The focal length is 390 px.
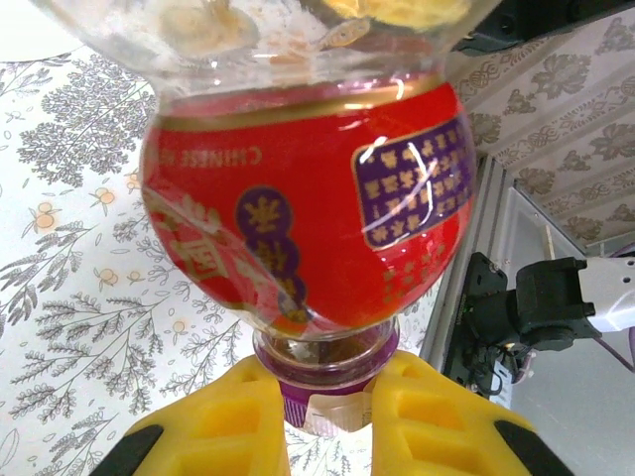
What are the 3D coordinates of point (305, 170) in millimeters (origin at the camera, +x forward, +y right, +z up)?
(58, -2, 10)

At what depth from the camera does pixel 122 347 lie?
0.957 feet

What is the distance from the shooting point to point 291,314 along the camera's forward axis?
0.067 metres

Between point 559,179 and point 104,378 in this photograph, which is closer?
point 104,378

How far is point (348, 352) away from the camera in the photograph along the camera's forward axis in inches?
3.10

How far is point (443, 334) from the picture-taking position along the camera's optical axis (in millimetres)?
470

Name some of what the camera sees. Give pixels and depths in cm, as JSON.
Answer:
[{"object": "red-label bottle", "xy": [308, 218], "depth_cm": 5.9}]

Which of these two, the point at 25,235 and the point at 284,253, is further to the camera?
the point at 25,235

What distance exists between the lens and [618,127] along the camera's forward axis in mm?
550

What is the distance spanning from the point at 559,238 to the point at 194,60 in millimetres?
785

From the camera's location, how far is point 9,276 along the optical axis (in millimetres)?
270

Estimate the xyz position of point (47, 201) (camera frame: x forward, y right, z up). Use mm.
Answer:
(297, -213, 29)

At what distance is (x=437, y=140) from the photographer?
0.212 feet

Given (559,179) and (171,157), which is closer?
(171,157)

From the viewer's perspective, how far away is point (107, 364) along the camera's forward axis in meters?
0.283

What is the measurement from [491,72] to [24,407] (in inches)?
25.63

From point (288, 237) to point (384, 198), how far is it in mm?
16

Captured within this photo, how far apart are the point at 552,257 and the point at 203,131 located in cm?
72.7
